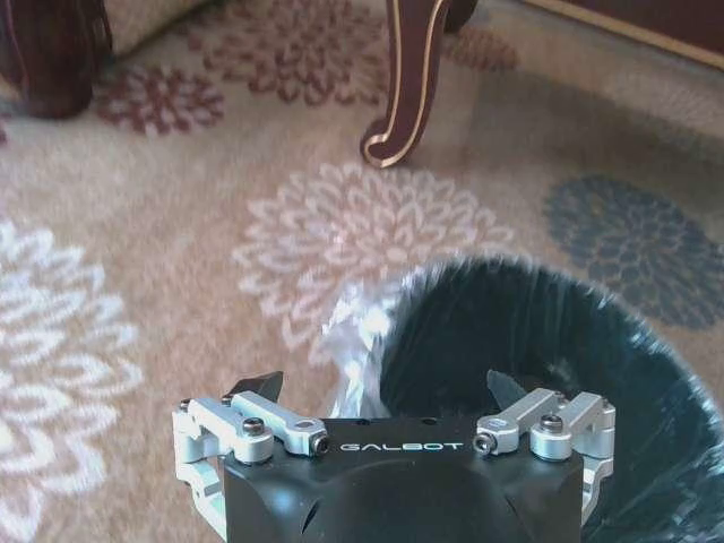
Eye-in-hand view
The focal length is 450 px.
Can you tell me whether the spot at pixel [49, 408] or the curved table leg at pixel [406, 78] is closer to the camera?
spot at pixel [49, 408]
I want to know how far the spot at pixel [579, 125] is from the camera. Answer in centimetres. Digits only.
107.2
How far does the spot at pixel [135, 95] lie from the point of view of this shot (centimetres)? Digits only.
78.3
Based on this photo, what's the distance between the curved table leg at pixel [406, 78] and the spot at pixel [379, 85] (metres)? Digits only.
0.342
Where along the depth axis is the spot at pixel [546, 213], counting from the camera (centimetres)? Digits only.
81.7
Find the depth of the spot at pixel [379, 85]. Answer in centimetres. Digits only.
99.1
